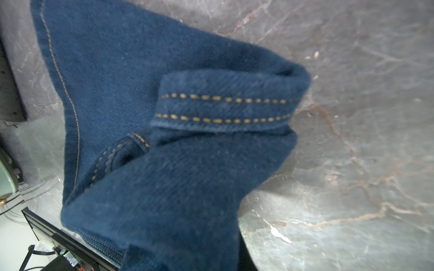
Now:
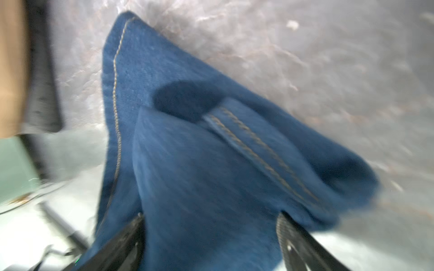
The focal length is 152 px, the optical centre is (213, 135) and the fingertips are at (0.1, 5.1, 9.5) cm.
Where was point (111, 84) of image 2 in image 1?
[49, 54]
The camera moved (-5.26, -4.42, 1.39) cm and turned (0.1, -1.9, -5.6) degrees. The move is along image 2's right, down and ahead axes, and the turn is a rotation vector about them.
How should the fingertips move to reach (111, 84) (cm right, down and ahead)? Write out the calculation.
Match in image 1: (49, 54)
Lens distortion: small
Without the rotation = (49, 54) rotated by (-0.1, 1.9, 5.6) degrees = (68, 42)
Disparity in x = 68 - 111 = -43 px
Pixels from centre = 68 - 213 = -145 px
Depth = (focal length × move right - pixels from centre × move ahead) / disparity = (152 × (-5.26) - (-145) × 1.39) / (-43) = (-799.52 - (-201.55)) / (-43) = -597.97 / (-43) = 13.9 cm
Right of the camera ≈ -9.3 cm
Down from the camera ≈ -4.3 cm
From the fingertips = (right, down, depth) - fingertips = (-9.3, -4.3, 13.9) - (0.1, 5.1, 9.5) = (-9.4, -9.4, 4.4) cm
Between the fingers? no
